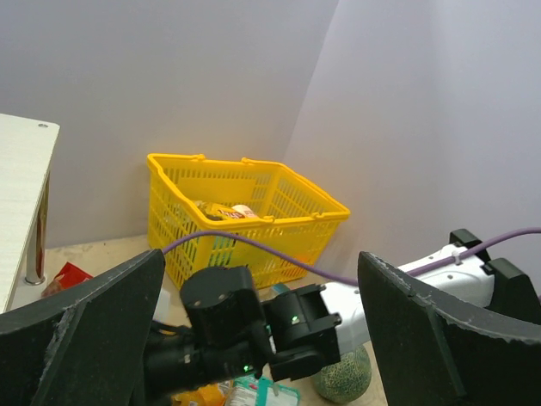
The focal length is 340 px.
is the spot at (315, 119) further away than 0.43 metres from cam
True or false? True
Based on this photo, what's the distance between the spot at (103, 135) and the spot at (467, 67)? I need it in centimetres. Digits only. 82
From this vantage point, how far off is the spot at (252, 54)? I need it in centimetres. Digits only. 87
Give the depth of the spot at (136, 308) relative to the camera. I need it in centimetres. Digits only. 12
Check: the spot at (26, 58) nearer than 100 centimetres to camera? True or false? True
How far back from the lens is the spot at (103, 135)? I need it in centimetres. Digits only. 72
